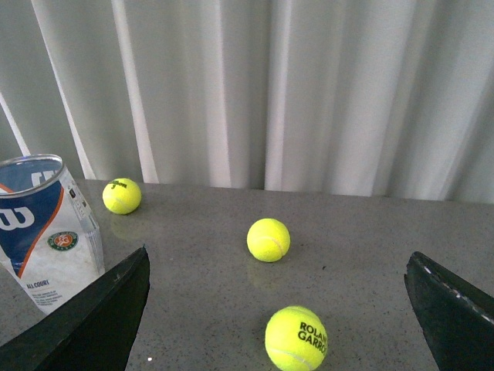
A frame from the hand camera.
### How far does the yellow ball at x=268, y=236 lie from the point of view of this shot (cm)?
45.9

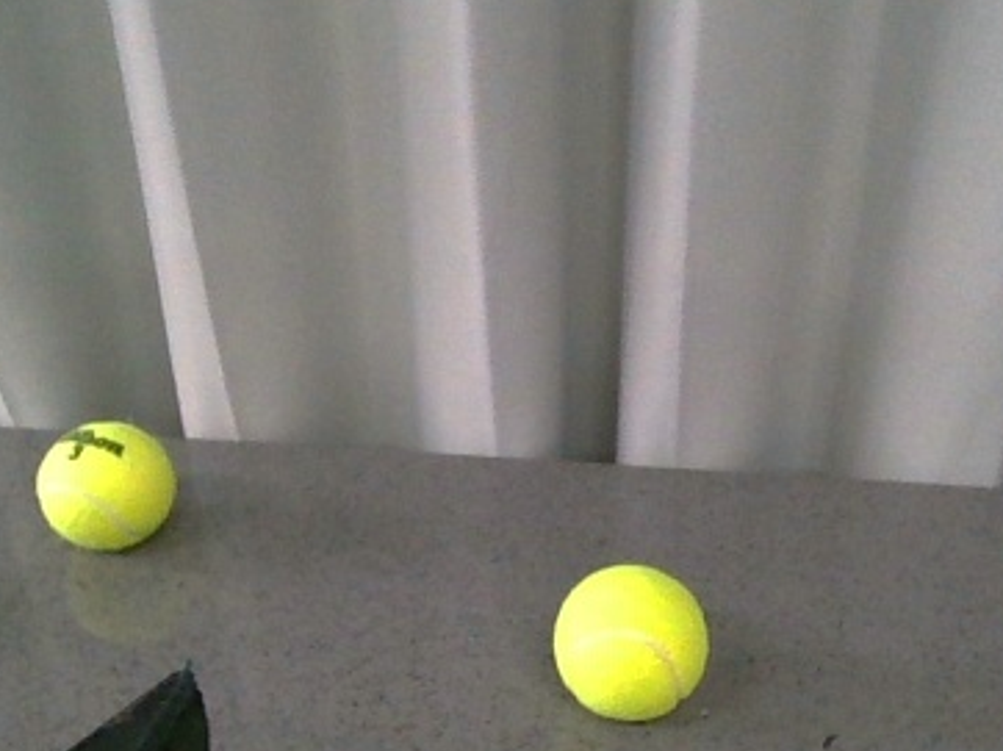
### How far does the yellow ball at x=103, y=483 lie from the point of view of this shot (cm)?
57.2

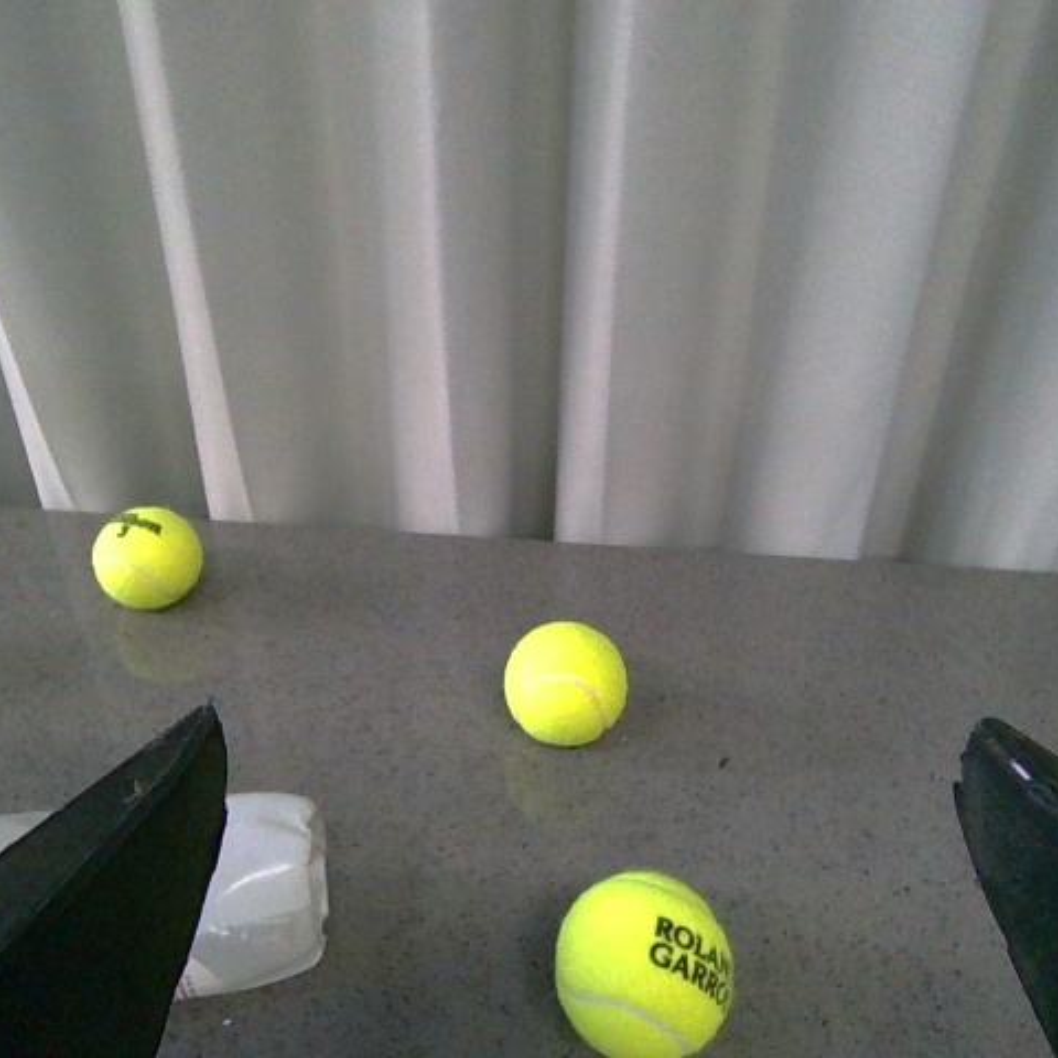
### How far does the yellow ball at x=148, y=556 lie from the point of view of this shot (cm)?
57.2

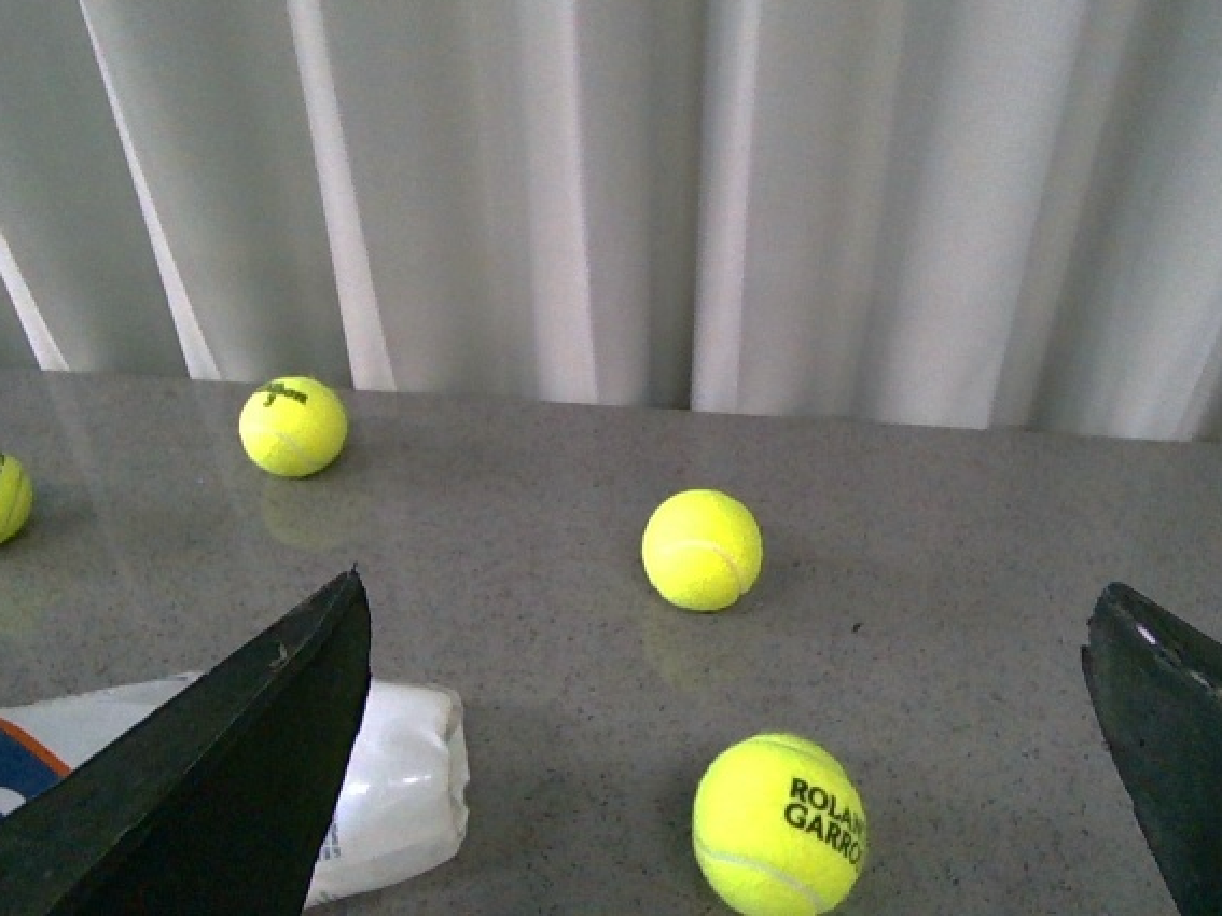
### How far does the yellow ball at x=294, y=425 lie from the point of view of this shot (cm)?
57.2

